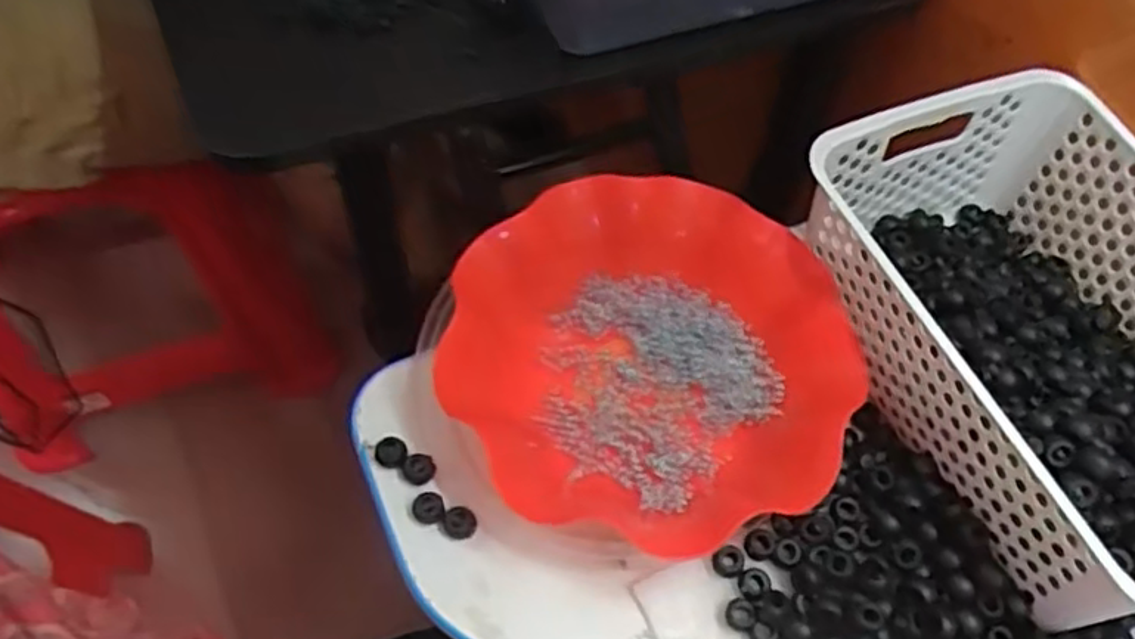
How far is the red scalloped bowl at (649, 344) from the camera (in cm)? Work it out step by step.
Edges: (431, 366), (868, 369)
Actual size ≈ 25.1 cm
Size in pixels = sqrt((868 - 431)^2 + (369 - 366)^2) = 437 px
Focal length ≈ 870 px
Distance from the camera = focal length * actual size / size in pixels = 870 * 25.1 / 437 = 50.0 cm
